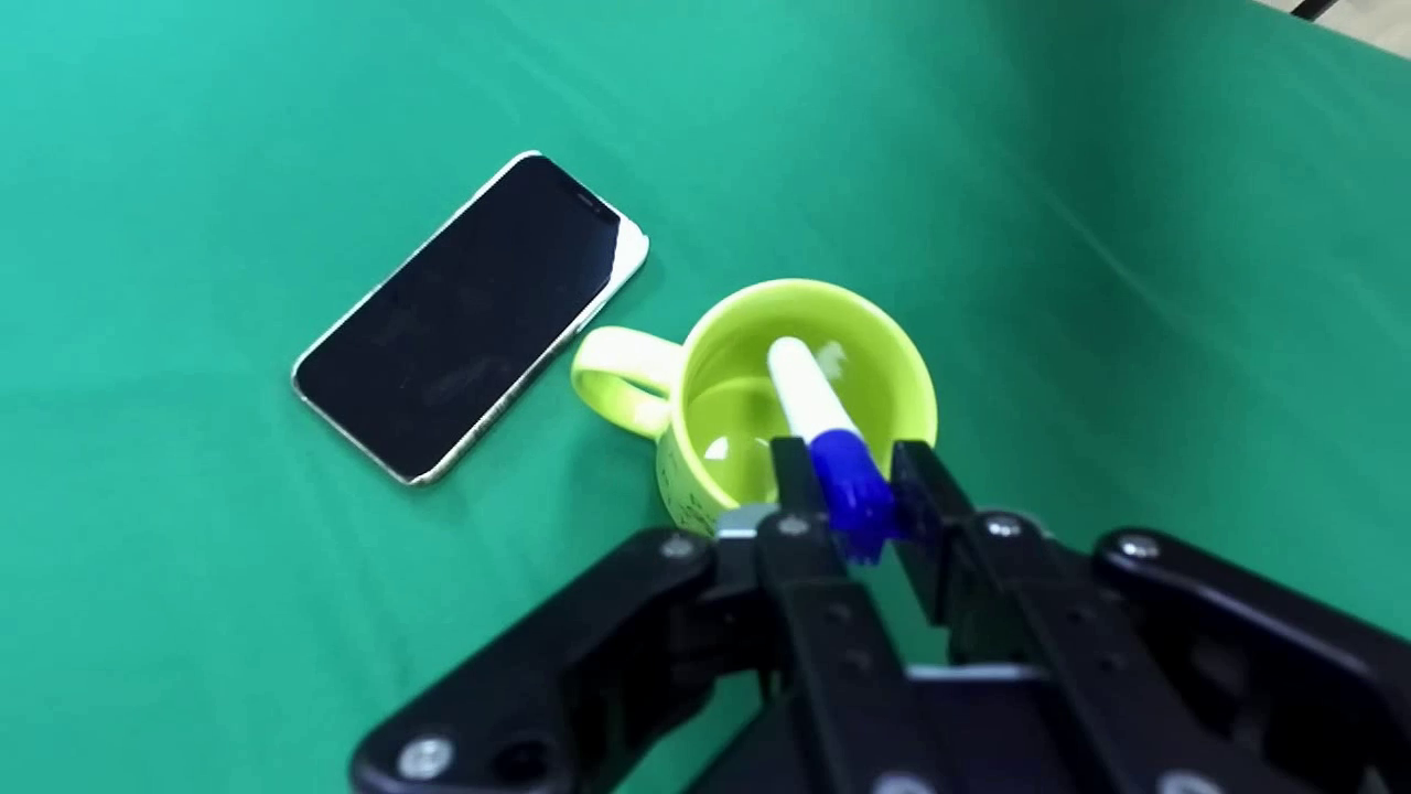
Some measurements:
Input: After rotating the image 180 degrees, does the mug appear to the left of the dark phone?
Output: yes
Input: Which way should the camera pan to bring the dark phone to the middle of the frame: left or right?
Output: left
